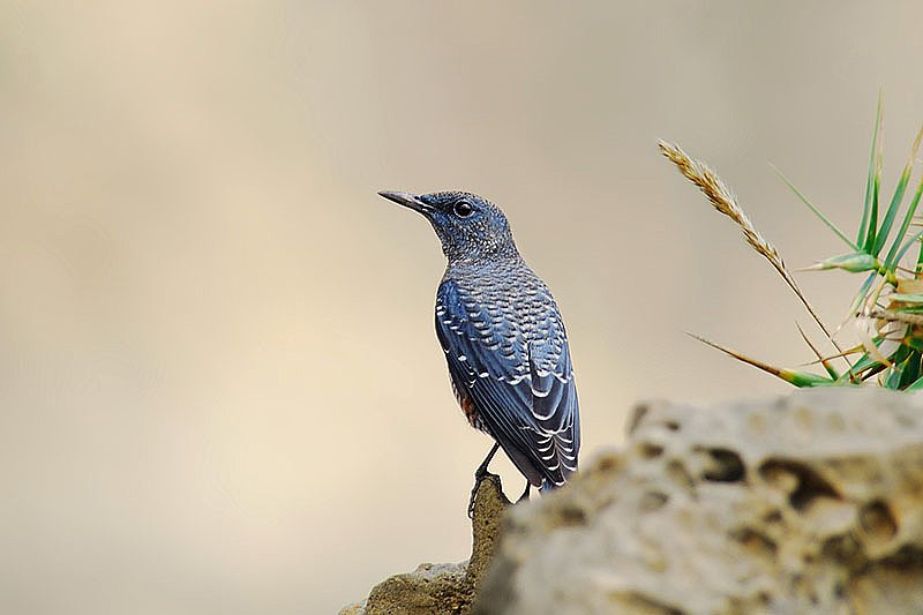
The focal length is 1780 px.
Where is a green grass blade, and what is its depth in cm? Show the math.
Position in the image: (774, 370)
Edge pixels: (687, 334), (835, 383)
Span in pixels = sqrt((835 - 687)**2 + (383 - 334)**2) = 156 px
Real span ~ 7.6 cm
Distance = focal length * real span / span in pixels = 1780 * 7.6 / 156 = 86.7 cm
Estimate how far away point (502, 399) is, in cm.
101.0
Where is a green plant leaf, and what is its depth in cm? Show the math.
Position in the image: (870, 180)
Edge pixels: (863, 246), (880, 92)
Span in pixels = sqrt((880 - 863)**2 + (246 - 92)**2) = 155 px
Real span ~ 7.7 cm
Distance = focal length * real span / span in pixels = 1780 * 7.7 / 155 = 88.4 cm
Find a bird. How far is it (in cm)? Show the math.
Position in the image: (501, 340)
Edge pixels: (450, 190), (552, 488)
Span in pixels = sqrt((552 - 450)**2 + (488 - 190)**2) = 315 px
Real span ~ 18.3 cm
Distance = focal length * real span / span in pixels = 1780 * 18.3 / 315 = 103.4 cm
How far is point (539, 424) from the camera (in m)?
0.990
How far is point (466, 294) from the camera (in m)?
1.060
